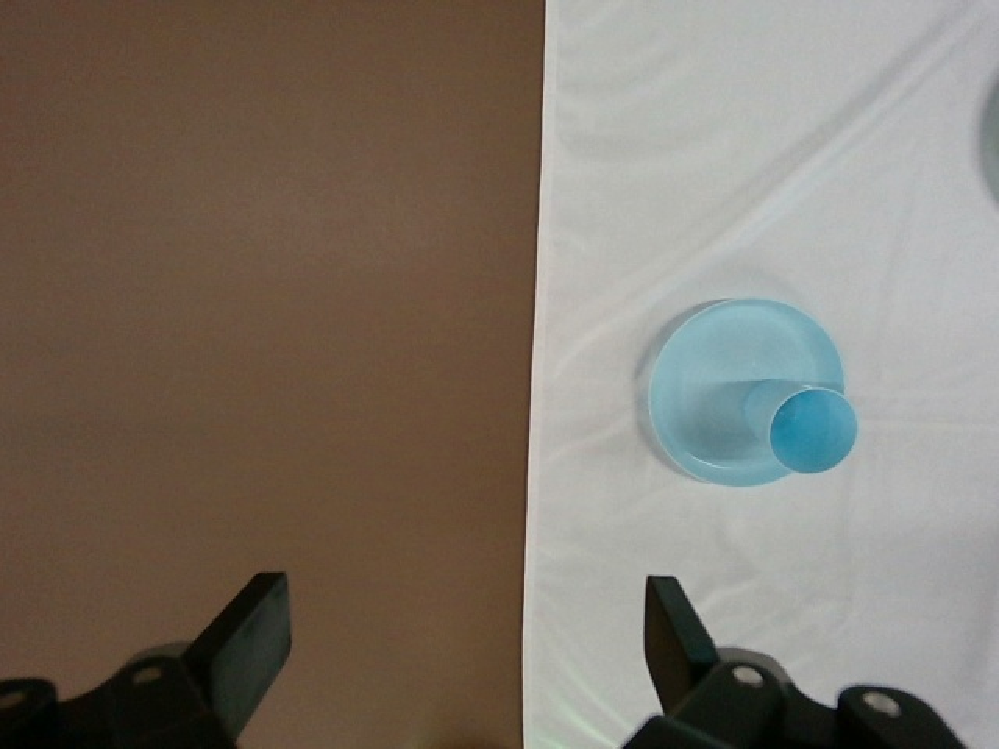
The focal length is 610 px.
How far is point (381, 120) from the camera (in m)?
0.56
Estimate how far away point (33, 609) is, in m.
0.66
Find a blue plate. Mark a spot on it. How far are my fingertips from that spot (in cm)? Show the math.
Where the fingertips would meet: pixel (466, 609), depth ≈ 16.4 cm
Blue plate: pixel (734, 344), depth ≈ 57.7 cm
Ahead = object depth - fingertip depth = 57.7 - 16.4 = 41.3 cm
Right of the fingertips ≈ 23.0 cm
Down from the fingertips ≈ -9.8 cm
Straight-line distance = √(ahead² + right² + down²) = √(41.3² + 23.0² + (-9.8)²) = 48.3 cm
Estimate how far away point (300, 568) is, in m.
0.64
